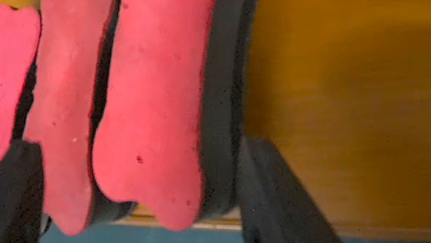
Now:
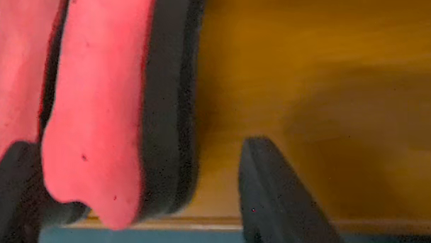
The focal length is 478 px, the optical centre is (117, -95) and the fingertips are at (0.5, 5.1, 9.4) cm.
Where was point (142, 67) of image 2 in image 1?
[200, 74]
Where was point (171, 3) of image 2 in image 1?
[226, 13]
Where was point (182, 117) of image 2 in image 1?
[234, 123]
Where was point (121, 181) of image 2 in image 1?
[180, 184]
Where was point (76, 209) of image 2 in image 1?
[124, 208]
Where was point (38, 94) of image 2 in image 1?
[89, 96]
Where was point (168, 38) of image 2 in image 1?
[223, 47]
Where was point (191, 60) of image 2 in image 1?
[241, 68]
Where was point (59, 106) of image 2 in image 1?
[112, 108]
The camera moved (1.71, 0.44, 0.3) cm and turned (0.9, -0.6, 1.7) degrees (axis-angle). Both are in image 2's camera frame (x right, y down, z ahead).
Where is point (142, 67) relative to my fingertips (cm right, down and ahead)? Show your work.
Match in image 1: (200, 74)
Lens distortion: small
Without the rotation = (200, 74) rotated by (-0.9, 0.6, -1.7) degrees = (211, 80)
Disparity in x = 211 - 142 = 69 px
Pixels from centre = 211 - 117 = 94 px
Depth = (focal length * move right - pixels from centre * move ahead) / disparity = (478 * 1.71 - 94 * 0.3) / 69 = (817.38 - 28.2) / 69 = 789.18 / 69 = 11.4 cm
Right of the camera ~ 0.6 cm
Down from the camera ~ 3.6 cm
From the fingertips = (right, down, depth) - fingertips = (0.6, 3.6, 11.4) - (0.5, 5.1, 9.4) = (0.1, -1.5, 2.0) cm
Between the fingers? no
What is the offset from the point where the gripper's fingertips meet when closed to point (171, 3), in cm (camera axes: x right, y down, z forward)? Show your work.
Match in image 1: (226, 13)
Lens distortion: small
Without the rotation = (226, 13) rotated by (-0.9, 0.6, -1.7) degrees = (235, 18)
Disparity in x = 235 - 171 = 64 px
Pixels from centre = 235 - 117 = 118 px
Depth = (focal length * move right - pixels from centre * move ahead) / disparity = (478 * 1.71 - 118 * 0.3) / 64 = (817.38 - 35.4) / 64 = 781.98 / 64 = 12.2 cm
Right of the camera ~ 1.4 cm
Down from the camera ~ 2.3 cm
From the fingertips = (right, down, depth) - fingertips = (1.4, 2.3, 12.2) - (0.5, 5.1, 9.4) = (0.9, -2.8, 2.8) cm
Between the fingers? no
